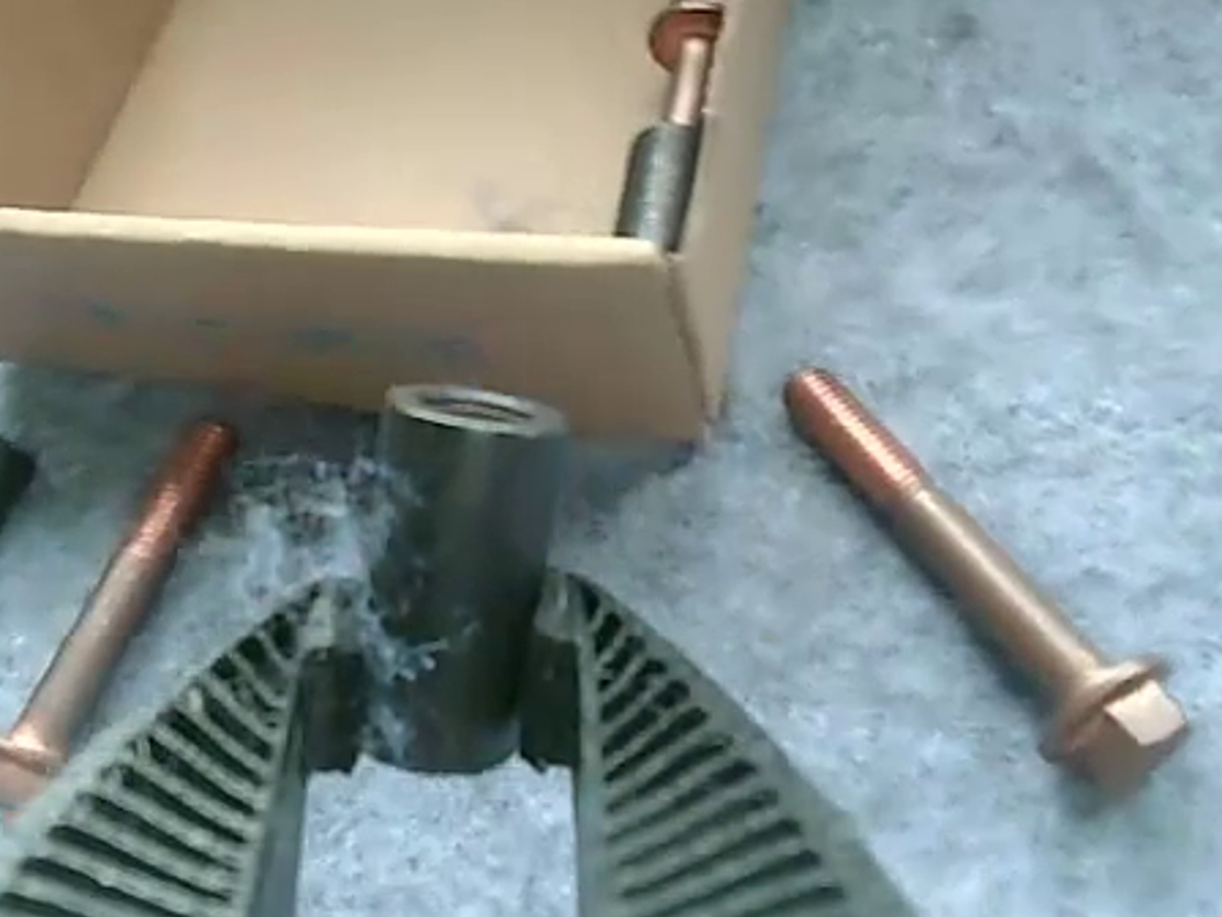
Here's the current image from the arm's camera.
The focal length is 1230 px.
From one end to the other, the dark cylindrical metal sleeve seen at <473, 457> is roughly 35 millimeters.
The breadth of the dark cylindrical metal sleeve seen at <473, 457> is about 15 millimeters.
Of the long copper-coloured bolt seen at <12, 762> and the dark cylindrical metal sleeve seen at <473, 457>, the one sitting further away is the long copper-coloured bolt.
